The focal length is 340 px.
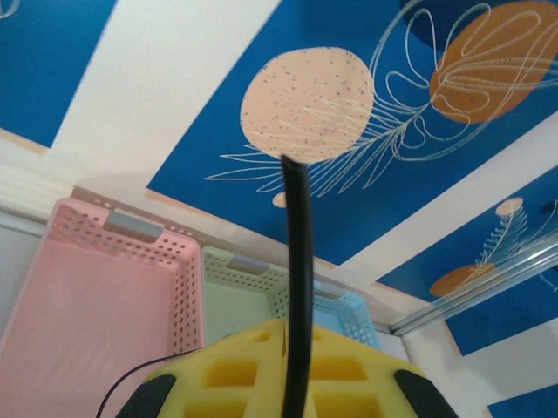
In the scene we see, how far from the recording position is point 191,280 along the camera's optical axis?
524 mm

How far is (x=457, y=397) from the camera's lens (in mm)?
822

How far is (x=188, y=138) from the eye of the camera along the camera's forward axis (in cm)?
44.2

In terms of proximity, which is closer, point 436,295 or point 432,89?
point 432,89

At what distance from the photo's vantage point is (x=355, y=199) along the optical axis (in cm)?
57.4

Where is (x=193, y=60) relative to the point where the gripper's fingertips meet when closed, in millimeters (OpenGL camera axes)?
(-96, 196, -278)

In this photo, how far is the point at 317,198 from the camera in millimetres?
558

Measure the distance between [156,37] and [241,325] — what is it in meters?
0.47

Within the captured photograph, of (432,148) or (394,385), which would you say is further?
(432,148)

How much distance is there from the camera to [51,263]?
0.46 meters

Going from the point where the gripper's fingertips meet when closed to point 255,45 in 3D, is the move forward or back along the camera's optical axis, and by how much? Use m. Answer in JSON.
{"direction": "forward", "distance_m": 0.276}

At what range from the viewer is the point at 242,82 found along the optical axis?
398mm

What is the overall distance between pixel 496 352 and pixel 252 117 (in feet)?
2.62

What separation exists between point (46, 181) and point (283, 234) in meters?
0.37

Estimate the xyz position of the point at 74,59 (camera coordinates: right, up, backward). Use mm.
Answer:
(-213, 155, -353)

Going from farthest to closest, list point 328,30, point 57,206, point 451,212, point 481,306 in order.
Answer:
1. point 481,306
2. point 451,212
3. point 57,206
4. point 328,30

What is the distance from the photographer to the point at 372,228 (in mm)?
637

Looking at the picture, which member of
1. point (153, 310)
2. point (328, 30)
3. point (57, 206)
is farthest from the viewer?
point (153, 310)

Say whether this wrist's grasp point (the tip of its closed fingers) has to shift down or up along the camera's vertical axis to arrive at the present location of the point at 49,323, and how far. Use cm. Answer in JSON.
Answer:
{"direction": "down", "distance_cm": 10.6}

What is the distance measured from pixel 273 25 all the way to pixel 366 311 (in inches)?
24.31

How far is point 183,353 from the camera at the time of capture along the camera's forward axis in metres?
0.46

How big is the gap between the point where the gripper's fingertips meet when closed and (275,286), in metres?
0.60

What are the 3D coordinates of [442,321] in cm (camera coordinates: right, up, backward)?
(43.9, -30.5, -91.7)

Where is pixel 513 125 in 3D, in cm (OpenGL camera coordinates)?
(34.9, 12.4, -50.6)

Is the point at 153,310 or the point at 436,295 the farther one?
the point at 436,295

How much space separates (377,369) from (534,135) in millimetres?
615

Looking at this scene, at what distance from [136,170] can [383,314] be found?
740mm
